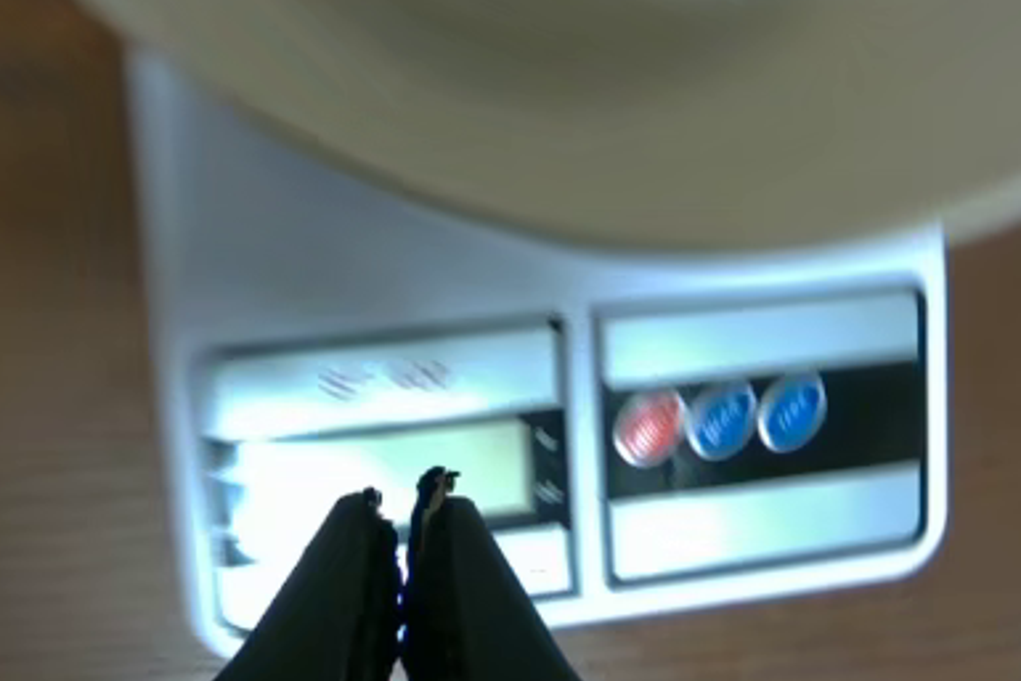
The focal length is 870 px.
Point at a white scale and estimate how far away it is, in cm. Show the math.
Pixel: (393, 340)
Endpoints: (154, 357), (945, 292)
Apparent span = sqrt((945 - 154)^2 + (357 - 292)^2) = 794 px
Physical span: about 15.2 cm
Distance from the camera = focal length * physical span / apparent span = 870 * 15.2 / 794 = 16.7 cm
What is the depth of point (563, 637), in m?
0.180
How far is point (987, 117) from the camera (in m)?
0.095
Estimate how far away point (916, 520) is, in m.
0.174
